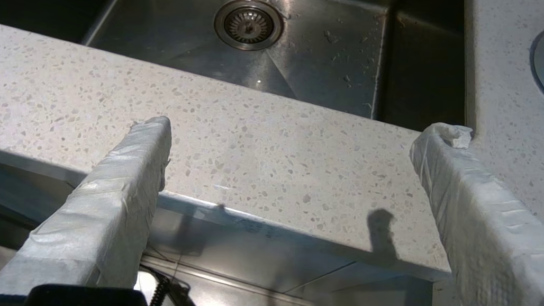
Seen from the camera, point (415, 90) lies at a depth of 40.9 centimeters.
The range from the camera to point (375, 106) is 52.0 centimeters.
The distance of point (310, 87) from point (375, 106) is about 10.3 centimeters.
The distance separating point (40, 153) and point (440, 46) is roughly 39.2 centimeters.
